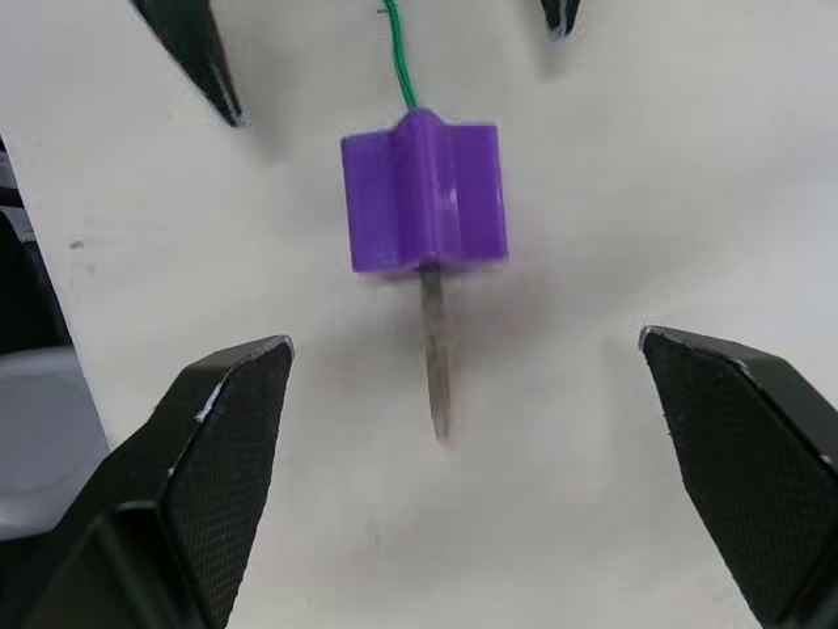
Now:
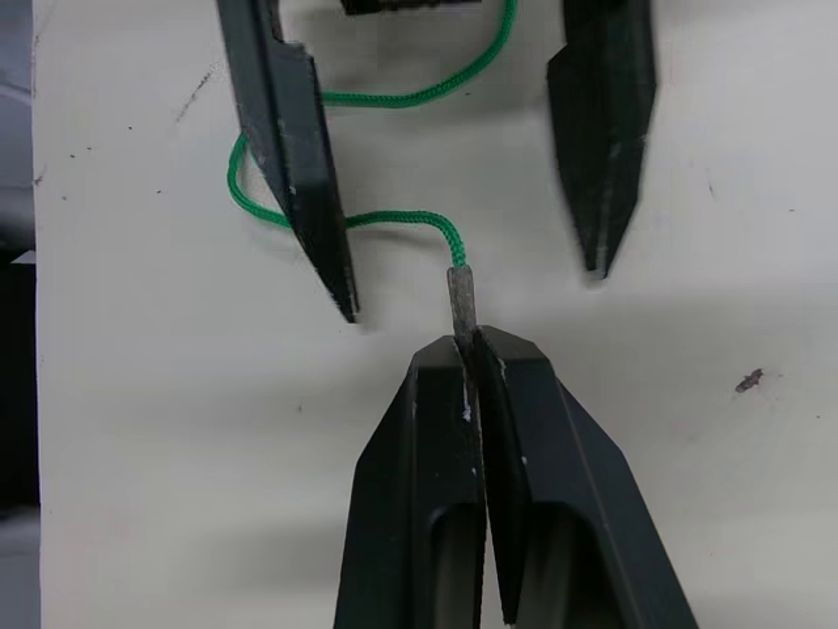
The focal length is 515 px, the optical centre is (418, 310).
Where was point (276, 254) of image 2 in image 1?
out of view
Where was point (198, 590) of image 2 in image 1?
[171, 184]
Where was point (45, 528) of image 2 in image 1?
[20, 172]
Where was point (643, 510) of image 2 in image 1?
on the gripper
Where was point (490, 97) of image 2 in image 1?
out of view
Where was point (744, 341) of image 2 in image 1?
out of view
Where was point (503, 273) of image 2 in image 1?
out of view
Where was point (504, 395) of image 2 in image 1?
on the gripper
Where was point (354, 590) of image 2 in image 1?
on the gripper
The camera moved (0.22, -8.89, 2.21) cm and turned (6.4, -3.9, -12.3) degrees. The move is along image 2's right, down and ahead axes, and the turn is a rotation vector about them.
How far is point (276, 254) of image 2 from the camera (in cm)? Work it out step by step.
Same point in image 1: out of view, so can't triangulate
Depth ≈ 12.5 cm
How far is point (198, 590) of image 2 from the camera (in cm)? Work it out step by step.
Same point in image 1: (171, 184)
Lens distortion: small
Corrected for the turn = (171, 184) rotated by (-6.4, 3.9, 12.3) degrees = (243, 203)
Disparity in y = 203 - 590 = -387 px
Pixels from centre = 203 - 310 = -107 px
Depth = (focal length × move down - pixels from centre × move ahead) / disparity = (515 × (-8.89) - (-107) × 2.21) / (-387) = (-4578.35 - (-236.47)) / (-387) = -4341.88 / (-387) = 11.2 cm
